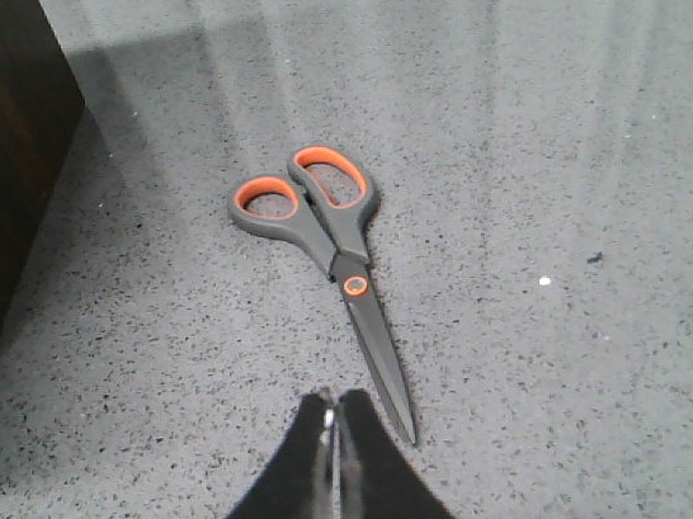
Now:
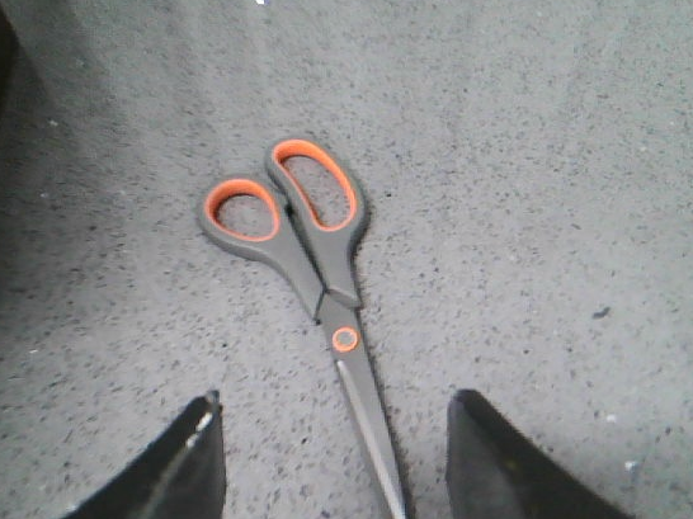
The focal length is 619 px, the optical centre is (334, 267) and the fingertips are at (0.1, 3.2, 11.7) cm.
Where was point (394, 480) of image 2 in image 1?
[401, 393]
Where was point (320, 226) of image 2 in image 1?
[334, 206]
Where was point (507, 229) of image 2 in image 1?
[504, 202]
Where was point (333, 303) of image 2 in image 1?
[345, 261]
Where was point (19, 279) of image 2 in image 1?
[75, 265]
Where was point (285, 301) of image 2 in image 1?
[304, 267]
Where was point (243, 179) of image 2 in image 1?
[267, 177]
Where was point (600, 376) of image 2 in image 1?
[597, 306]
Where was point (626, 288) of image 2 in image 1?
[618, 239]
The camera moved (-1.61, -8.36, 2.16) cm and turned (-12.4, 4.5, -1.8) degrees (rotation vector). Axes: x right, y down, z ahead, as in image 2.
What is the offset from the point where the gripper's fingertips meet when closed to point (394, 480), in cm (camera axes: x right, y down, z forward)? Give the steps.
In image 1: (401, 393)
Lens distortion: small
Without the rotation = (401, 393) rotated by (12.4, -4.5, 1.8) degrees = (349, 258)
Parallax in y = 258 - 480 = -222 px
Pixels from centre = 258 - 267 = -9 px
Depth = (focal length · move down - pixels from centre · move ahead) / parallax = (619 · (-8.36) - (-9) · 2.16) / (-222) = (-5174.84 - (-19.44)) / (-222) = -5155.4 / (-222) = 23.2 cm
Right of the camera = (x - centre x) · depth / focal length = (394 - 334) · 23.2 / 619 = 2.2 cm
Down from the camera = (y - centre y) · depth / focal length = (480 - 267) · 23.2 / 619 = 8.0 cm
From the fingertips = (right, down, depth) - fingertips = (2.2, 8.0, 23.2) - (0.1, 3.2, 11.7) = (2.1, 4.8, 11.5) cm
Is that point where the fingertips would close? no
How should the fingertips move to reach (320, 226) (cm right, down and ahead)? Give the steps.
In image 1: (334, 206)
Lens distortion: small
Without the rotation = (334, 206) rotated by (12.4, -4.5, 1.8) degrees = (288, 64)
Parallax in y = 64 - 226 = -162 px
Pixels from centre = 64 - 267 = -203 px
Depth = (focal length · move down - pixels from centre · move ahead) / parallax = (619 · (-8.36) - (-203) · 2.16) / (-162) = (-5174.84 - (-438.48)) / (-162) = -4736.36 / (-162) = 29.2 cm
Right of the camera = (x - centre x) · depth / focal length = (320 - 334) · 29.2 / 619 = -0.7 cm
Down from the camera = (y - centre y) · depth / focal length = (226 - 267) · 29.2 / 619 = -1.9 cm
From the fingertips = (right, down, depth) - fingertips = (-0.7, -1.9, 29.2) - (0.1, 3.2, 11.7) = (-0.8, -5.1, 17.5) cm
Is that point where the fingertips would close? no
